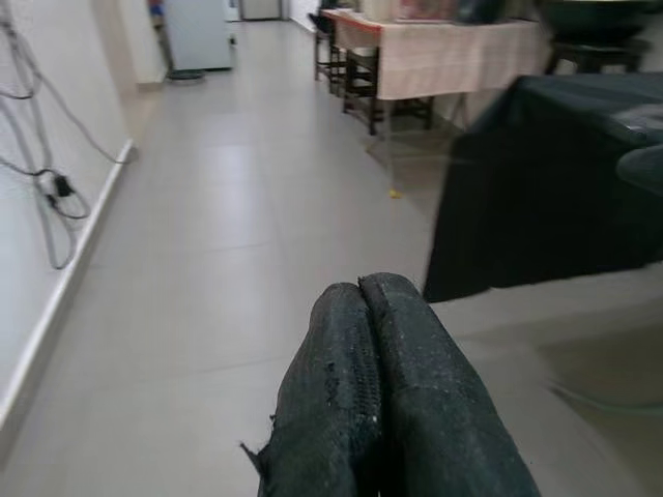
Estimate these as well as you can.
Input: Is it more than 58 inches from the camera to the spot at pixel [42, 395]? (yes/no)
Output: No
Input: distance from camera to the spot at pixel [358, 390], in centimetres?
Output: Its depth is about 6.3 centimetres.
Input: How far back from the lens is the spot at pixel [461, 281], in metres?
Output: 0.929 metres from the camera.
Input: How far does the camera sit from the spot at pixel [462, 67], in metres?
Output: 1.381 metres, roughly.
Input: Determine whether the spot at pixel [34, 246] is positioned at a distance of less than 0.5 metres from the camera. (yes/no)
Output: No
